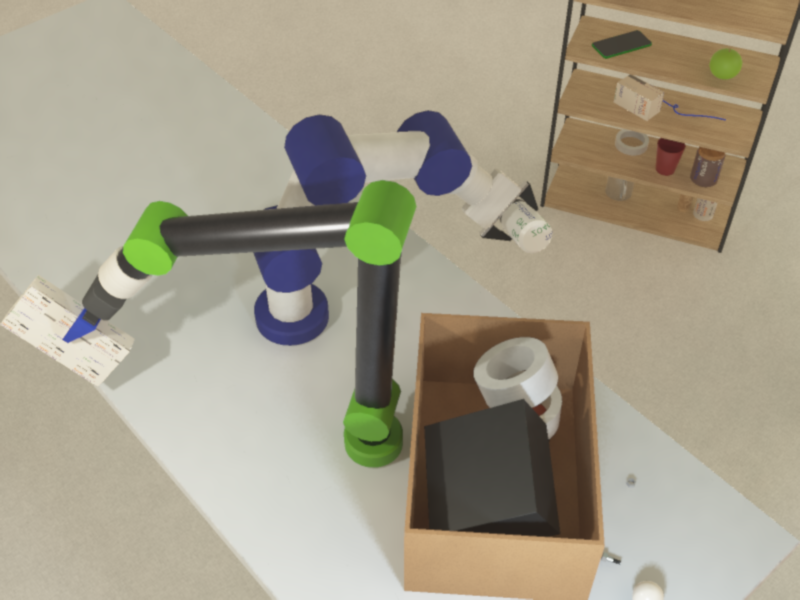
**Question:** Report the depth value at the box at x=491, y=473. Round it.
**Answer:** 5 feet.

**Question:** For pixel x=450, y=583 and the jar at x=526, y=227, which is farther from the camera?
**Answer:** The jar at x=526, y=227.

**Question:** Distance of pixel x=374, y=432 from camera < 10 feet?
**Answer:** Yes.

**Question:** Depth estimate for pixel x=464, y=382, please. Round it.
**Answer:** 6 feet.

